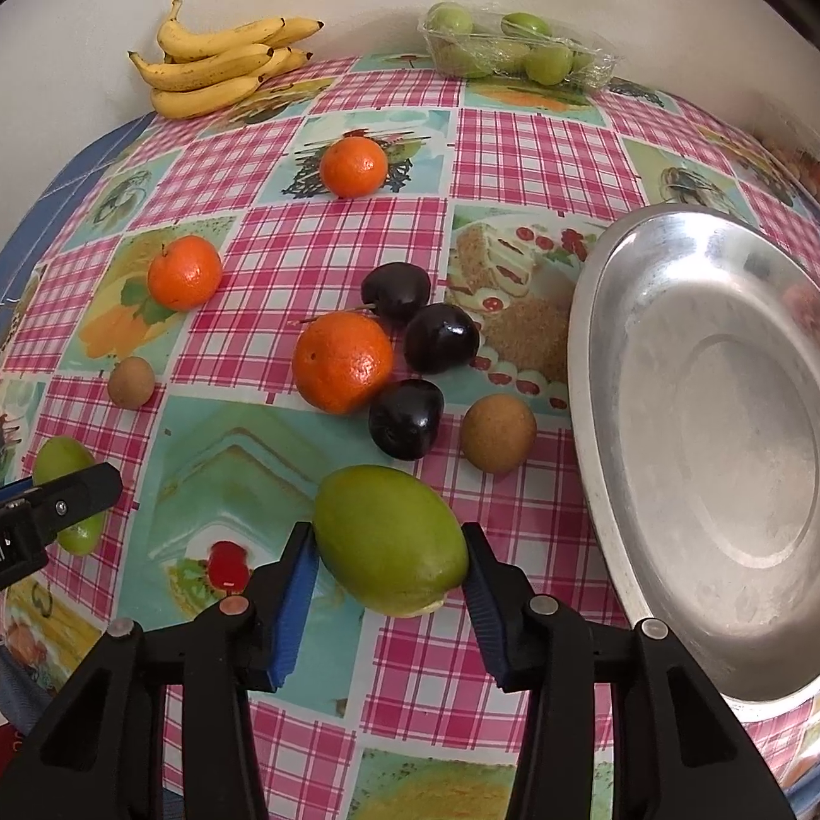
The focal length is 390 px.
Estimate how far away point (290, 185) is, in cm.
20.4
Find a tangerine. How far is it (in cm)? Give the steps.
Location: (341, 363)
Endpoints: (304, 399), (376, 322)
Apparent size = √((376 − 304)² + (399 − 322)²) = 105 px
Real size ≈ 3.6 cm
Depth = focal length × real size ÷ apparent size = 390 × 3.6 ÷ 105 = 13.4 cm
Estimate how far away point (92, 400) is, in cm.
17.6
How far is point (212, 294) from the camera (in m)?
0.175
